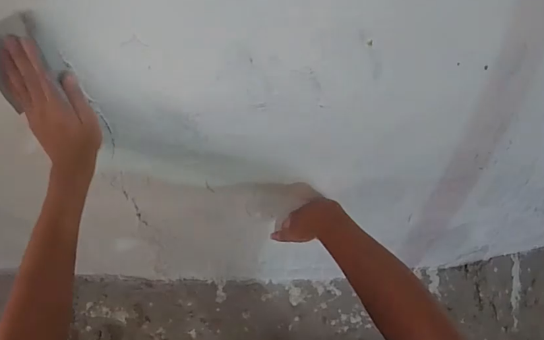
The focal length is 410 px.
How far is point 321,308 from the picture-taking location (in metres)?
0.852

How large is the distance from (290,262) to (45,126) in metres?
0.622

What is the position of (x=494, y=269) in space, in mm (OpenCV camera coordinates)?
(583, 250, 905)

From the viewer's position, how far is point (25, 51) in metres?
0.345

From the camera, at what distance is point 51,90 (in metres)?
0.375

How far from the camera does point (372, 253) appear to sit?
45.6 cm

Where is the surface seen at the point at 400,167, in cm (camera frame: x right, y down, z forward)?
(19.2, -0.3, 58.0)

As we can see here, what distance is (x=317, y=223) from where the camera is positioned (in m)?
0.548

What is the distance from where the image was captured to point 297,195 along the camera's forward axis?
2.037 ft

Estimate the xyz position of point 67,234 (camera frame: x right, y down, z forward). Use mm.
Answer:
(-199, 67, 361)

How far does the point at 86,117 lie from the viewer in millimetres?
398

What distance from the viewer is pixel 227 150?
1.693 ft

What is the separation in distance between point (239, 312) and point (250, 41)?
62.9cm

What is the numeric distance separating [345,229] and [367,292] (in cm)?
10.4

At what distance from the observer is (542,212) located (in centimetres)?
74.2
